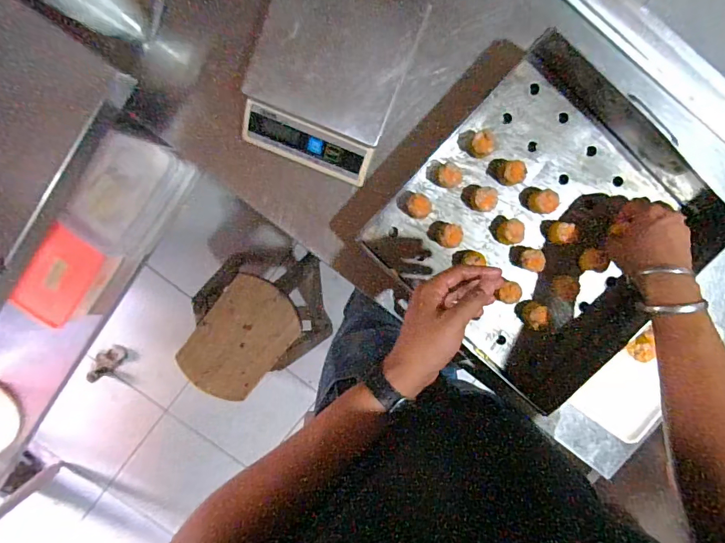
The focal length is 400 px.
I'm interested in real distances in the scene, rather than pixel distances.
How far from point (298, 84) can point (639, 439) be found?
70.4cm

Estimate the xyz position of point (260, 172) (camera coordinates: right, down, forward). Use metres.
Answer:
(-0.144, -0.141, 0.584)

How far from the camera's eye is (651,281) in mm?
425

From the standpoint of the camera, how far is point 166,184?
946mm

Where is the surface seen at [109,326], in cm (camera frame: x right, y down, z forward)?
(-84.2, 18.4, 141.4)

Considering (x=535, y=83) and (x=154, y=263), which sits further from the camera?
(x=154, y=263)

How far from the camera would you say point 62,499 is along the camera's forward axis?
4.881 feet

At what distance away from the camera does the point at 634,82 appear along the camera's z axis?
1.762ft

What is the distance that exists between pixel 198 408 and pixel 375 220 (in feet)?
4.235

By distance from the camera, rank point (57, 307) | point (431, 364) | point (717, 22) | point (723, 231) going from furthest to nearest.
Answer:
1. point (717, 22)
2. point (57, 307)
3. point (723, 231)
4. point (431, 364)

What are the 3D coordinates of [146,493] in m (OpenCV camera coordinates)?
(-0.799, 0.827, 1.576)

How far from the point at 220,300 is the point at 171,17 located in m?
0.565

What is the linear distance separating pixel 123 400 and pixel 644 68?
68.62 inches

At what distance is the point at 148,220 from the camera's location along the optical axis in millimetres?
984

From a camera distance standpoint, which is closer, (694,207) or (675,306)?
(675,306)

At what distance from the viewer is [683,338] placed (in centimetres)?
40.3

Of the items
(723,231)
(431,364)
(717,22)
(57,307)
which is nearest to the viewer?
(431,364)

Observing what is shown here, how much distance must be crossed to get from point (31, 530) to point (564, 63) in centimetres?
222.1

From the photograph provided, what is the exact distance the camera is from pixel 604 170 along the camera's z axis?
54.6 centimetres

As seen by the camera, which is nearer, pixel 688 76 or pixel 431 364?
pixel 431 364

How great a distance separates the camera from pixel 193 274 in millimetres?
1424

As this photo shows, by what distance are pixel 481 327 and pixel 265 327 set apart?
0.538m

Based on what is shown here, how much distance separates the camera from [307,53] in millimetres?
496
